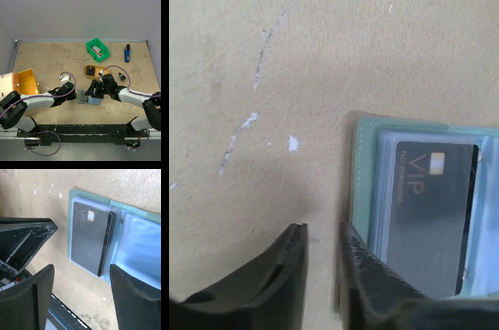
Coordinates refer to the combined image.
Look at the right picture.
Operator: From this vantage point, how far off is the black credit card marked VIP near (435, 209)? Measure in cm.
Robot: Roughly 17.8 centimetres.
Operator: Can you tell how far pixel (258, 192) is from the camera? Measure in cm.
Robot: About 15.6 centimetres.
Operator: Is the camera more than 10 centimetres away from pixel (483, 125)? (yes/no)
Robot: Yes
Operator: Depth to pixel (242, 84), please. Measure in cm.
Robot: It's 14.8 centimetres away.
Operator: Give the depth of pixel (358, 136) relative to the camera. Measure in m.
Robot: Pixel (358, 136) sits about 0.165 metres away.
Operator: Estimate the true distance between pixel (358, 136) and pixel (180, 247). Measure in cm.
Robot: Close to 9.1 centimetres.
